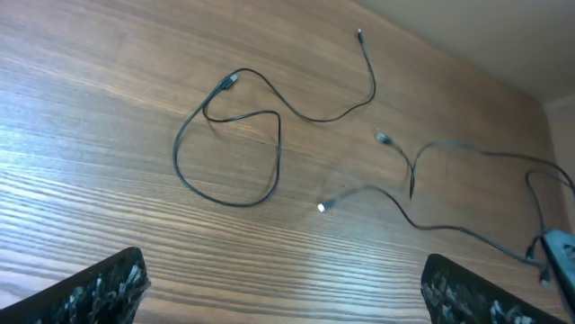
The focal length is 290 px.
**Question:** What's the left-right separation from the fingertips to the small plug near (228, 82)? Round it.
**Answer:** 9 cm to the left or so.

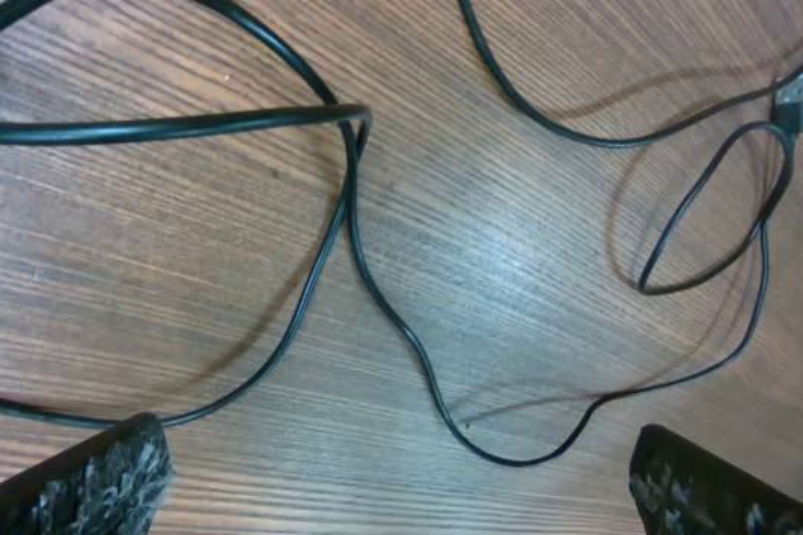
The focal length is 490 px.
**Question:** What's the left-right separation from the fingertips to the small plug near (791, 97)? Round it.
**Answer:** 19 cm to the right or so.

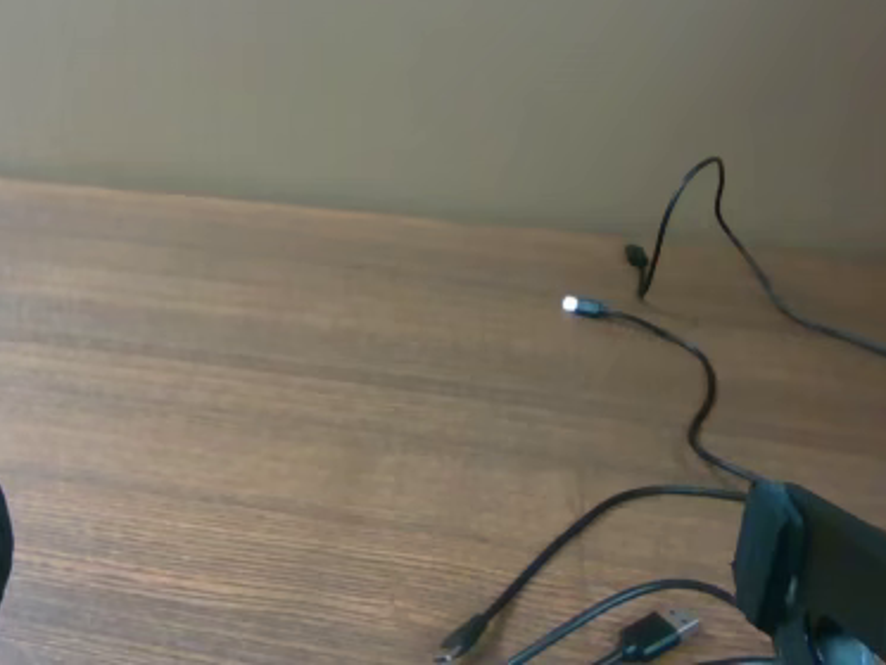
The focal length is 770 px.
**Question:** What's the left-right separation from the fingertips to the small plug near (656, 625)? Round it.
**Answer:** 10 cm to the right or so.

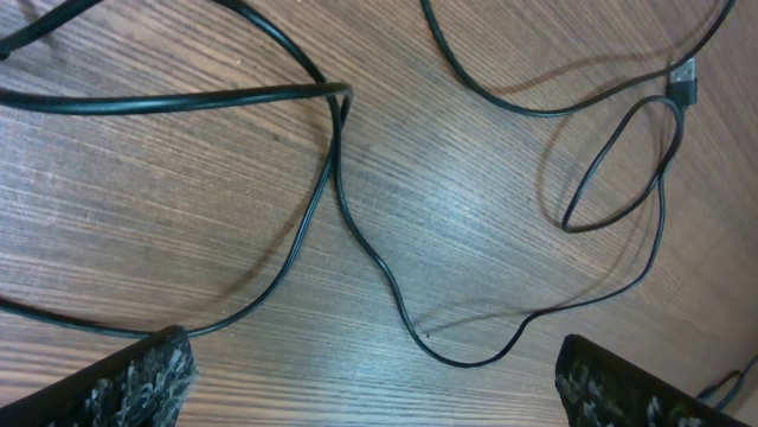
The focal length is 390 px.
**Question:** What's the left-right separation from the fingertips to the small plug near (682, 77)? Round it.
**Answer:** 19 cm to the right or so.

